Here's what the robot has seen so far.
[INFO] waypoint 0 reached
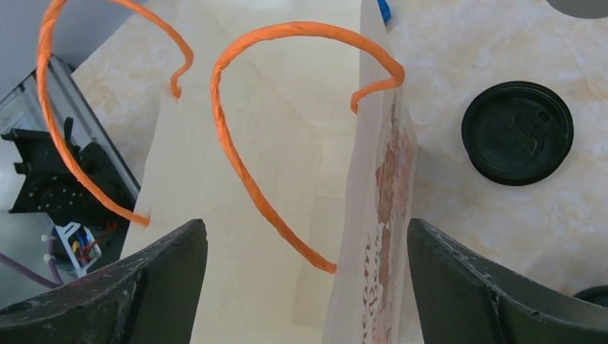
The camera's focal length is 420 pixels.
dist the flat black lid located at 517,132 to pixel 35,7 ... 26.9 inches.
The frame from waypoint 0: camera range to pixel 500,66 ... 17.5 inches.
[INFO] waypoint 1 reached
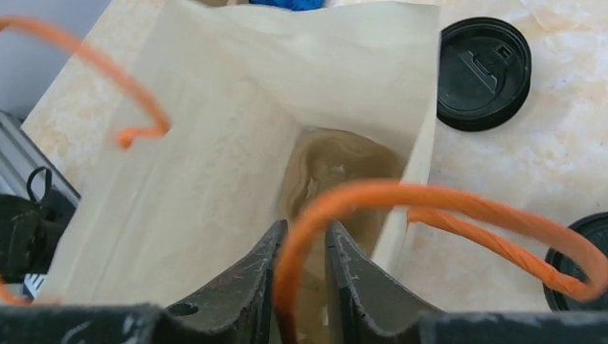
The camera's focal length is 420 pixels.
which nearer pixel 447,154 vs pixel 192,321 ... Pixel 192,321.
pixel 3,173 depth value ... 24.6 inches.
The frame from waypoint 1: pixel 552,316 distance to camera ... 1.3 inches.
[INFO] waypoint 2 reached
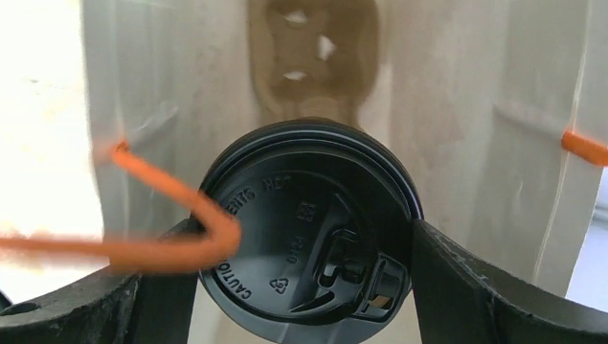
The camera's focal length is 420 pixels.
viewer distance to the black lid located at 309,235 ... 5.7 inches.
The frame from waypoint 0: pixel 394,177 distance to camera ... 13.1 inches.
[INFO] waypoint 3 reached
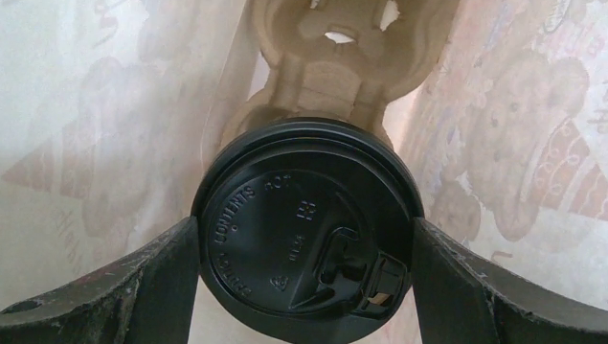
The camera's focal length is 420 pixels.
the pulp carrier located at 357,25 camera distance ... 7.6 inches.
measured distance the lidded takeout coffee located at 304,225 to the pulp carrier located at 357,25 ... 4.2 inches.
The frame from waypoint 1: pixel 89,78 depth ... 24.3 inches.
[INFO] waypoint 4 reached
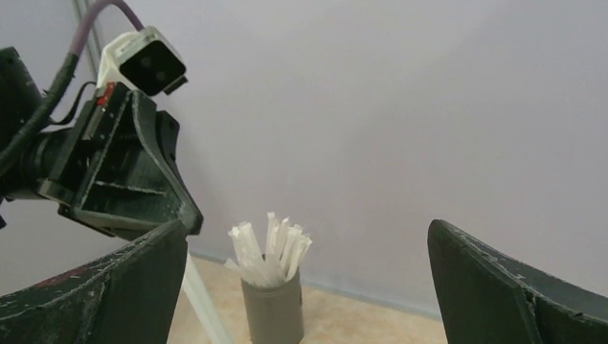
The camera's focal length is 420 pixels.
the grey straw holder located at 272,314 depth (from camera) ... 29.3 inches.
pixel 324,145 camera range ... 32.6 inches.
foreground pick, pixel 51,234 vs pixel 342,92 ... Pixel 342,92.
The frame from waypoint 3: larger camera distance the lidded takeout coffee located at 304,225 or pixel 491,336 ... The lidded takeout coffee located at 304,225.
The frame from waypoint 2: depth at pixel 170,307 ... 4.3 inches.
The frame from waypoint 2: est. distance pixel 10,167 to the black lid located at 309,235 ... 9.9 inches.
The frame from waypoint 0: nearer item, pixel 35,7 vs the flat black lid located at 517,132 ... The flat black lid located at 517,132.
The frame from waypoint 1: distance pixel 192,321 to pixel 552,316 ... 2.0 inches.
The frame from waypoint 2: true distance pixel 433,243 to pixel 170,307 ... 2.9 inches.
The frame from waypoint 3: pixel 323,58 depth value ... 7.7 inches.
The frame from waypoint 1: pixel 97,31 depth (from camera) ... 25.2 inches.
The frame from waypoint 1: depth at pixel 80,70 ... 24.8 inches.
